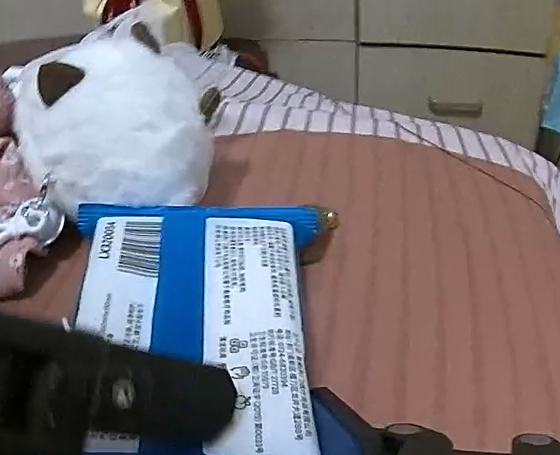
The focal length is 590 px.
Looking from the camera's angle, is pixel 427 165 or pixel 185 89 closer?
pixel 185 89

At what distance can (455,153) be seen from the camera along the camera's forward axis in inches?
12.09

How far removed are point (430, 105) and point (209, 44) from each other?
1.374 ft

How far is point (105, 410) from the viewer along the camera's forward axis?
0.093 m

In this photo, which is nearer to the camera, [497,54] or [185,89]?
[185,89]

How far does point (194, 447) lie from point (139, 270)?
5.8 centimetres

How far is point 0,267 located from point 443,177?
20.4 cm

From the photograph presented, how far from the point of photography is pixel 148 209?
0.641 ft

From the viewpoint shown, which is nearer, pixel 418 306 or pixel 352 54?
pixel 418 306

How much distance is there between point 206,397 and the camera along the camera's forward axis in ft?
0.394

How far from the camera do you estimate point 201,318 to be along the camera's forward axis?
0.151 meters

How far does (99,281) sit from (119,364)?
64 millimetres

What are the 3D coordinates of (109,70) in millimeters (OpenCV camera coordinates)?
(-61, -58, 207)

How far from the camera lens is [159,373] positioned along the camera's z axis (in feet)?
0.357

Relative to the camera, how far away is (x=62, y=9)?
0.960m

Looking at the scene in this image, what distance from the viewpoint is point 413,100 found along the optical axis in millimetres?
1025

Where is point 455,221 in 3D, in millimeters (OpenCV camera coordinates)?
(77, -4, 252)

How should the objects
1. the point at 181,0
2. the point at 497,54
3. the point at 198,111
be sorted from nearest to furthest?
the point at 198,111 → the point at 181,0 → the point at 497,54

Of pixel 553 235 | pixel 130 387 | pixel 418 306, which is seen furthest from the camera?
pixel 553 235

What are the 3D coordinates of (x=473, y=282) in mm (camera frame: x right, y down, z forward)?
(73, 20, 216)

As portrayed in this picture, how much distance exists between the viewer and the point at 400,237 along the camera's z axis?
0.782ft

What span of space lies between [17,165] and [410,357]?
0.541ft

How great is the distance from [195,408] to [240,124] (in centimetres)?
22.7
